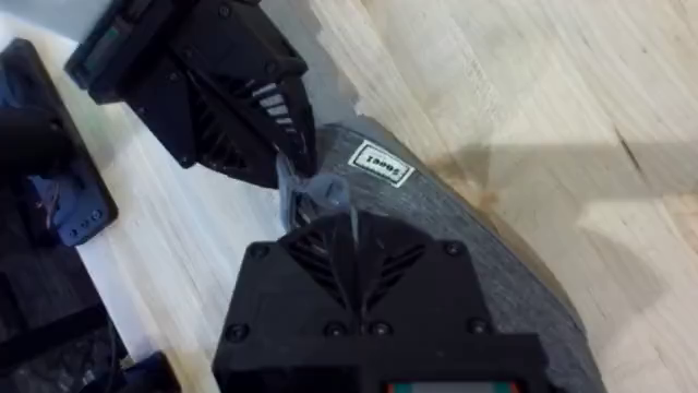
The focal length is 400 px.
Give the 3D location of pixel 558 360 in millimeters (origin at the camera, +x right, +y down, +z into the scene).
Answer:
(108, 89, 209)

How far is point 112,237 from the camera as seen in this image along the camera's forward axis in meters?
0.38

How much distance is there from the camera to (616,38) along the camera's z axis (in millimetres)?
237

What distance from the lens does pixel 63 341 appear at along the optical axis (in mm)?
1273

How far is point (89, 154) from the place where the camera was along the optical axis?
14.86 inches

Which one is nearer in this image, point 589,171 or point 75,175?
point 589,171

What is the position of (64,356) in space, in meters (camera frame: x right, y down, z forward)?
(-1.214, 0.698, 1.675)

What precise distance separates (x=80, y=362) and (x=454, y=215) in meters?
1.98

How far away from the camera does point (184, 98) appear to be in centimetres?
21.4

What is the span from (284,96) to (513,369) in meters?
0.16

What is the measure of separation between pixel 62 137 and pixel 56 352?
1.81 metres

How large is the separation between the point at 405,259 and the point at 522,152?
0.454 ft

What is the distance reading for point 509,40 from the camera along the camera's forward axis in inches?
10.03

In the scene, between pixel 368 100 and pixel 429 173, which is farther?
pixel 368 100

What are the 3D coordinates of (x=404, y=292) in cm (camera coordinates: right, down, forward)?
(1.8, 3.6, 14.1)

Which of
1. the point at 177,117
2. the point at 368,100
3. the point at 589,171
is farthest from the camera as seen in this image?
the point at 368,100

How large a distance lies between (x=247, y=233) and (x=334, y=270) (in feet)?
0.62

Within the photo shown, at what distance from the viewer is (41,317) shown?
68.92 inches

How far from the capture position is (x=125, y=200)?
36.9 cm

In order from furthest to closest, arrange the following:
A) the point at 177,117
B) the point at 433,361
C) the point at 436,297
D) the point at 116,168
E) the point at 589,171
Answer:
the point at 116,168 → the point at 589,171 → the point at 177,117 → the point at 436,297 → the point at 433,361

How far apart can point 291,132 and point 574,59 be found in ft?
0.58

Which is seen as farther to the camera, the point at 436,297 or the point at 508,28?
the point at 508,28

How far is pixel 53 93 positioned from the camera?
0.38 meters
